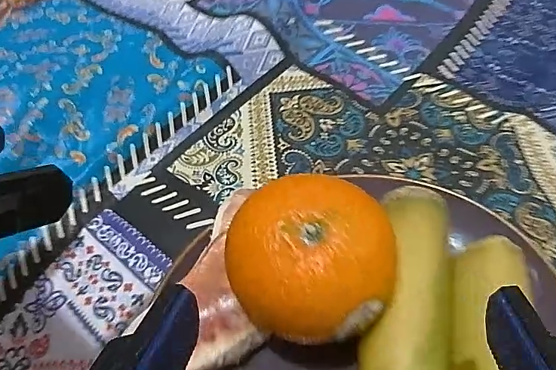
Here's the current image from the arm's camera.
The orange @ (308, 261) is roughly 6 cm across.
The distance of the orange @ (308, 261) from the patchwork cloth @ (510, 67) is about 25 cm.
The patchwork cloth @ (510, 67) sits 33 cm from the camera.
